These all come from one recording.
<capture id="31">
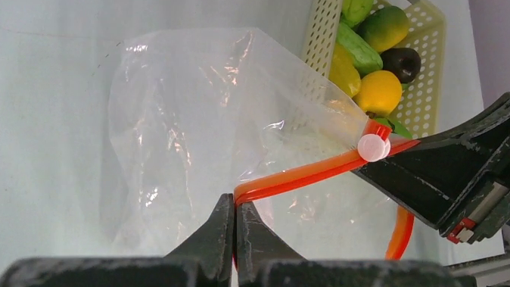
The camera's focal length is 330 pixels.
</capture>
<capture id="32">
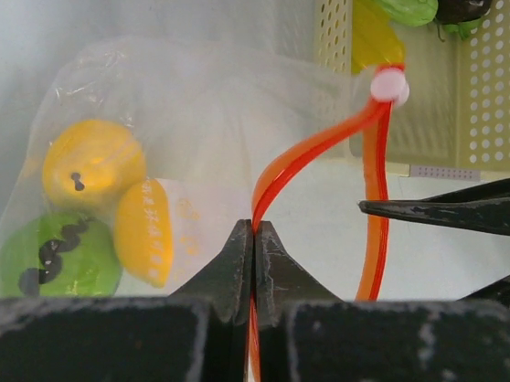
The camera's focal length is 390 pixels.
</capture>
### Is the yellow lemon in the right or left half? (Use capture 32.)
left

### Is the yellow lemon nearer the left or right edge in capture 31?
right

